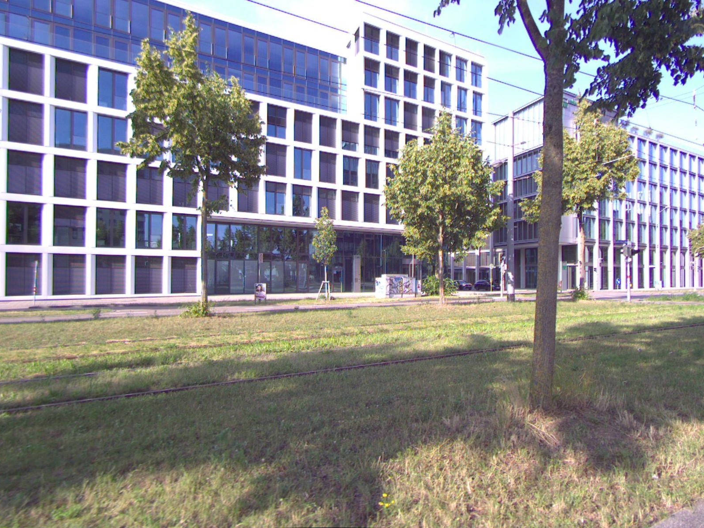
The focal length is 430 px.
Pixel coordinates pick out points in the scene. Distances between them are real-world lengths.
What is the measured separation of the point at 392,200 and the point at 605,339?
36.7ft

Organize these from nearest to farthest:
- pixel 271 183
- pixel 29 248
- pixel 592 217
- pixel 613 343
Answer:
1. pixel 613 343
2. pixel 29 248
3. pixel 271 183
4. pixel 592 217

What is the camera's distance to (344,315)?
13.7 metres

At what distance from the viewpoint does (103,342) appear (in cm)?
832

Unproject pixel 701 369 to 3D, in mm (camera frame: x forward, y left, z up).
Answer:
(5871, -4550, -1327)

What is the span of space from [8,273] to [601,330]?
3476 cm

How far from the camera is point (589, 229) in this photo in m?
68.4

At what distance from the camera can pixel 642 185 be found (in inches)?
3007

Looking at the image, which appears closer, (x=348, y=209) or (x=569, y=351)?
(x=569, y=351)

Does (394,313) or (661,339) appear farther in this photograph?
(394,313)

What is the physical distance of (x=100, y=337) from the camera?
913 cm

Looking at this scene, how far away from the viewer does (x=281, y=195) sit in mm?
40089

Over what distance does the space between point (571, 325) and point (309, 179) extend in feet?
107

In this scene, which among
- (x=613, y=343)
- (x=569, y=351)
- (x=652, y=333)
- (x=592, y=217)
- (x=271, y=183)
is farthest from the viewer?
(x=592, y=217)

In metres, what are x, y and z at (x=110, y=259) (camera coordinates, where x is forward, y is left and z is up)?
(32.26, 18.51, 0.31)

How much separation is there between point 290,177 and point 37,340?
33.0 m

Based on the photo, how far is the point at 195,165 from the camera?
13.1 metres

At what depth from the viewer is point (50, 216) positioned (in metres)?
30.0

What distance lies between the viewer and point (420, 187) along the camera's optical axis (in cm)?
1688

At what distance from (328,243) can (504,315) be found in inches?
627

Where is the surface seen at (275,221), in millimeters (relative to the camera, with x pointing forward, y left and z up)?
(41109, 7364, 3938)

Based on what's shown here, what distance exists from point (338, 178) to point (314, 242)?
55.5 feet

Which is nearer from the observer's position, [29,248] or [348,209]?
[29,248]
